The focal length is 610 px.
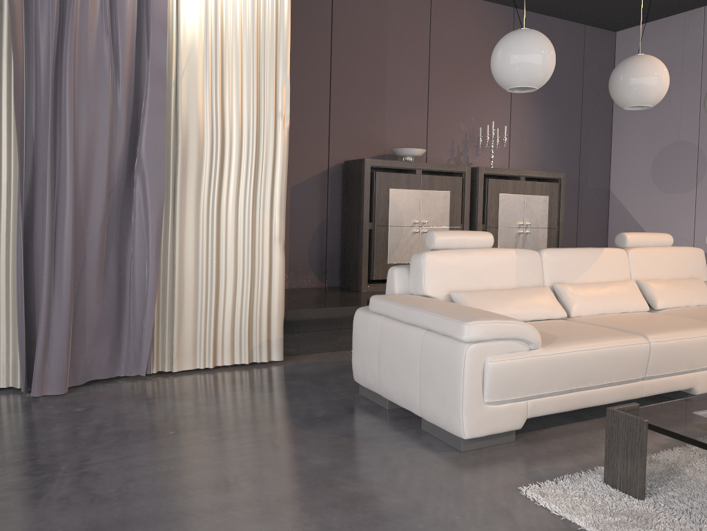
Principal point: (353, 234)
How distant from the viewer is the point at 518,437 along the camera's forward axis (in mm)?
2620

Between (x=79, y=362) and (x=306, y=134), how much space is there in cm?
262

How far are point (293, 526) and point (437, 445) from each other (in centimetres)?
85

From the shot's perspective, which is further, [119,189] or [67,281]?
[119,189]

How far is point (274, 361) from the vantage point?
12.5ft

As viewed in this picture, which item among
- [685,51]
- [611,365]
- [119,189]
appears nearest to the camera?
[611,365]

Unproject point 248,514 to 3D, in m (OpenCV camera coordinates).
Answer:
(-0.33, 0.86, 1.90)

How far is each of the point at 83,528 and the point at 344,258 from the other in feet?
11.6

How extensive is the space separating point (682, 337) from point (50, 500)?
280 cm

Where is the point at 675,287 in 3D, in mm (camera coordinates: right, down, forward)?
(2004, 328, 3804)

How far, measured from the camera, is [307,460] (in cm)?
232

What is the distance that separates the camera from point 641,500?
6.64 ft

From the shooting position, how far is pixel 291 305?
4.14 meters

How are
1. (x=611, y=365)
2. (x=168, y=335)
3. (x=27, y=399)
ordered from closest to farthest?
(x=611, y=365), (x=27, y=399), (x=168, y=335)

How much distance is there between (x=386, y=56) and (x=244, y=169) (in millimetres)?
2321

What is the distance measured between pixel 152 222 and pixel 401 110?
9.51ft

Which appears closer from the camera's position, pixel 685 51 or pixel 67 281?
pixel 67 281

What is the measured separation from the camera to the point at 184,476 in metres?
2.15

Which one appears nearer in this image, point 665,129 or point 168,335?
point 168,335

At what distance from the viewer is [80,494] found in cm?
200

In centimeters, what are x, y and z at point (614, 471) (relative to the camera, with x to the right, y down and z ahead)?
(90, 82, 212)

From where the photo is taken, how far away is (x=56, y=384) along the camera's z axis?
302 cm

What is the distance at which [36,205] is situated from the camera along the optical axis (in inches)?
118
